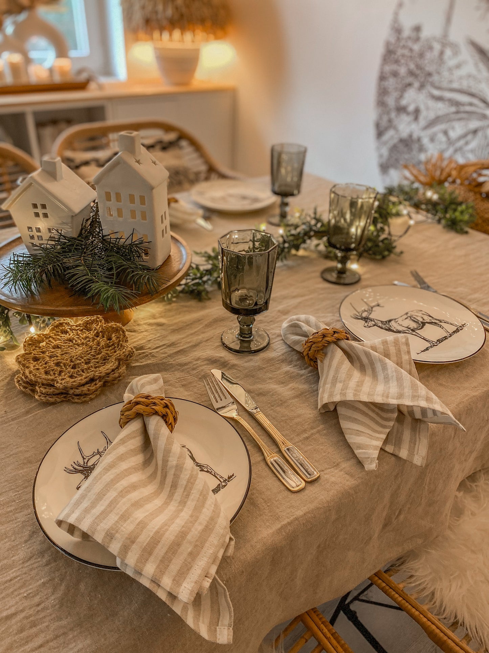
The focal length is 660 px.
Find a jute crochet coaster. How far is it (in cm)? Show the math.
Pixel: (73, 360)
Edge pixels: (15, 379), (127, 341)
Apparent size = √((127 − 15)² + (379 − 341)²) = 118 px
Real size ≈ 13.1 cm
Depth = focal length × real size ÷ apparent size = 660 × 13.1 ÷ 118 = 73.3 cm
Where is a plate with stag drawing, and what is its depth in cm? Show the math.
Pixel: (95, 443)
Edge pixels: (32, 495), (244, 443)
Apparent size = √((244 − 32)² + (495 − 443)²) = 218 px
Real size ≈ 20.5 cm
Depth = focal length × real size ÷ apparent size = 660 × 20.5 ÷ 218 = 62.1 cm
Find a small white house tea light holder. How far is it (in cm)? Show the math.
Pixel: (136, 198)
Edge pixels: (119, 134), (154, 267)
Apparent size = √((154 − 119)² + (267 − 134)²) = 138 px
Real size ≈ 15.8 cm
Depth = focal length × real size ÷ apparent size = 660 × 15.8 ÷ 138 = 75.6 cm
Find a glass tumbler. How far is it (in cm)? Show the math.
Pixel: (247, 285)
Edge pixels: (243, 353), (248, 229)
Apparent size = √((248 − 243)² + (353 − 229)²) = 124 px
Real size ≈ 14.3 cm
Depth = focal length × real size ÷ apparent size = 660 × 14.3 ÷ 124 = 76.1 cm
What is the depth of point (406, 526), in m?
0.725
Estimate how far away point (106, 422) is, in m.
0.660
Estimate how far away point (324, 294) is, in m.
0.919
